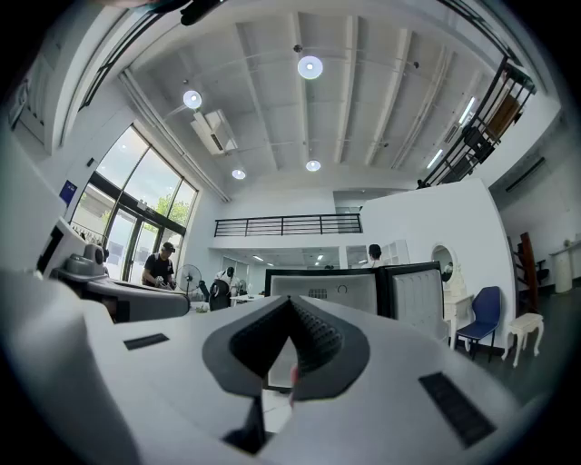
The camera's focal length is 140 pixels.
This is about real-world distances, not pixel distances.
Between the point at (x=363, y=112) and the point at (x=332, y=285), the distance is 5101 millimetres.
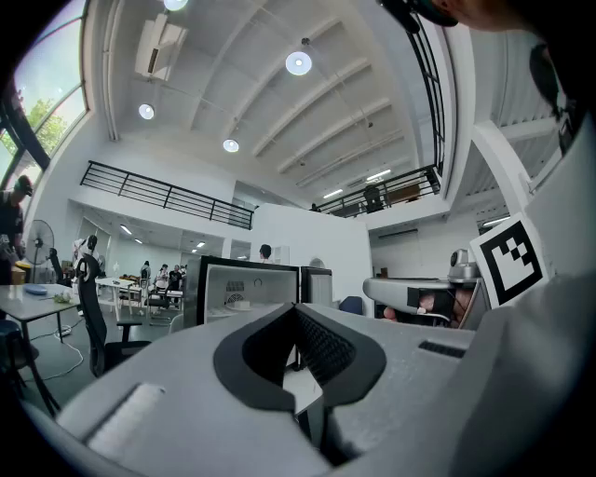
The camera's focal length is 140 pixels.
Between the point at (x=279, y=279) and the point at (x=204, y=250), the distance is 5236 millimetres.
